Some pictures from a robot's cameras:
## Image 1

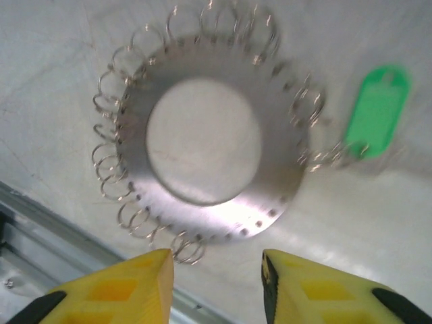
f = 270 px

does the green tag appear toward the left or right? right
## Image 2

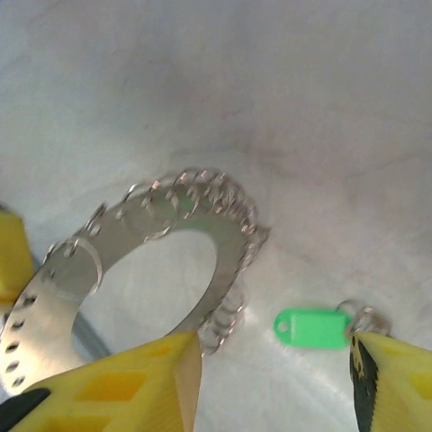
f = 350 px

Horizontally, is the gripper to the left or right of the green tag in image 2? left
